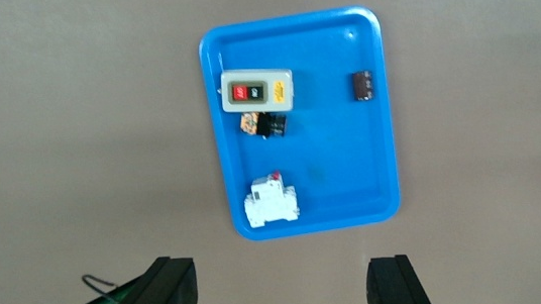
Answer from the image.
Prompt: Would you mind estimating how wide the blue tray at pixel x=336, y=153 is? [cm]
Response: 26.1 cm.

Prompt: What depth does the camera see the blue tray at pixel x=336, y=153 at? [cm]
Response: 62.4 cm.

